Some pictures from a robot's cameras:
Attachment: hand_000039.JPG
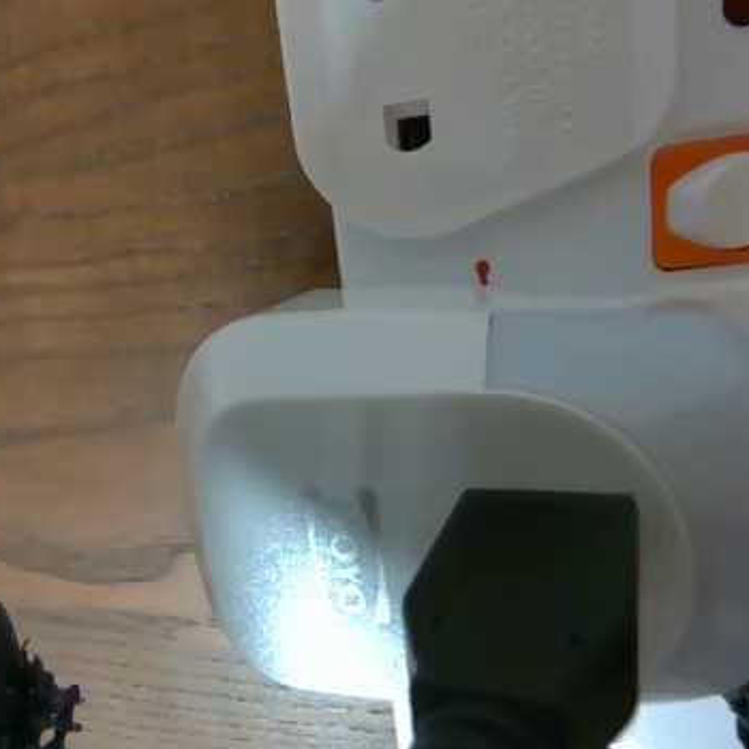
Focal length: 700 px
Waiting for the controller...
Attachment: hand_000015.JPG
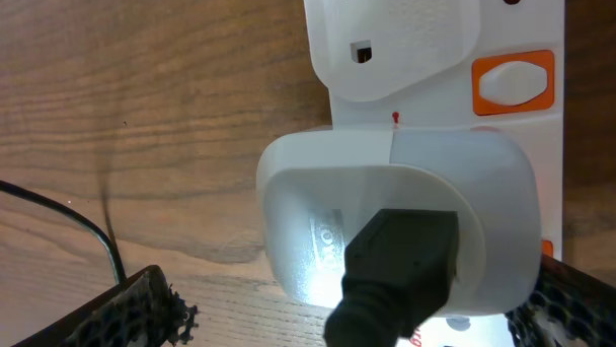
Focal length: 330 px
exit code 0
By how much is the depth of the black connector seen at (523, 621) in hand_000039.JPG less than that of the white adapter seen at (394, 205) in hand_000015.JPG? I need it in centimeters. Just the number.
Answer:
2.5
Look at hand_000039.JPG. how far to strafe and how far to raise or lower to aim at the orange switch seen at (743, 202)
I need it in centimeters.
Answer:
right by 5.0, up by 5.6
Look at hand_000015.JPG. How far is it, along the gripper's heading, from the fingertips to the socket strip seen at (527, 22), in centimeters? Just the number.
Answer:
2.1
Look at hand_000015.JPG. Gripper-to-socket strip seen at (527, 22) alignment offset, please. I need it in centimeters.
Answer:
right by 5.4, up by 6.9
